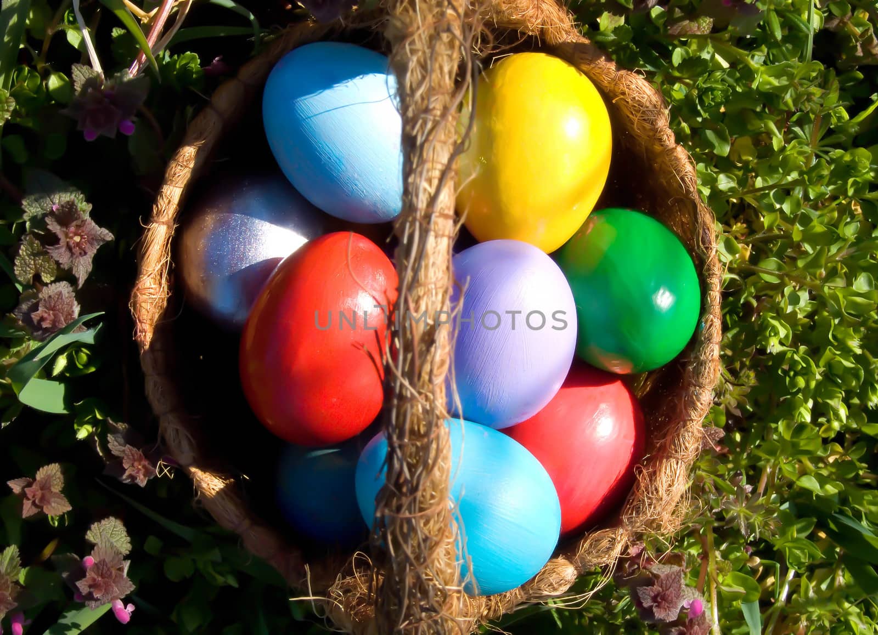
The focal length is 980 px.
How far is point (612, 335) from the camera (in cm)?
29.0
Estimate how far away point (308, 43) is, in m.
0.288
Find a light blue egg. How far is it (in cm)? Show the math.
Position in the image: (485, 505)
Edges: (382, 433), (552, 551)
Apparent span = √((552 - 382)² + (551 - 433)²) = 207 px
True span ≈ 5.5 cm
Depth = focal length × true span / apparent span = 980 × 5.5 / 207 = 26.0 cm
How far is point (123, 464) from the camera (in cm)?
27.1
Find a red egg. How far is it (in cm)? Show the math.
Position in the image: (320, 340)
Edges: (294, 442), (349, 232)
Apparent span = √((349 - 294)² + (442 - 232)²) = 217 px
True span ≈ 5.9 cm
Depth = focal length × true span / apparent span = 980 × 5.9 / 217 = 26.6 cm
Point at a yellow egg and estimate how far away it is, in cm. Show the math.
Position in the image: (533, 153)
Edges: (519, 238), (551, 56)
Apparent span = √((551 - 519)² + (238 - 56)²) = 185 px
True span ≈ 5.3 cm
Depth = focal length × true span / apparent span = 980 × 5.3 / 185 = 28.1 cm
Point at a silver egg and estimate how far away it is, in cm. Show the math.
Position in the image: (241, 243)
Edges: (191, 302), (291, 185)
Apparent span = √((291 - 191)² + (302 - 185)²) = 154 px
True span ≈ 4.5 cm
Depth = focal length × true span / apparent span = 980 × 4.5 / 154 = 28.6 cm
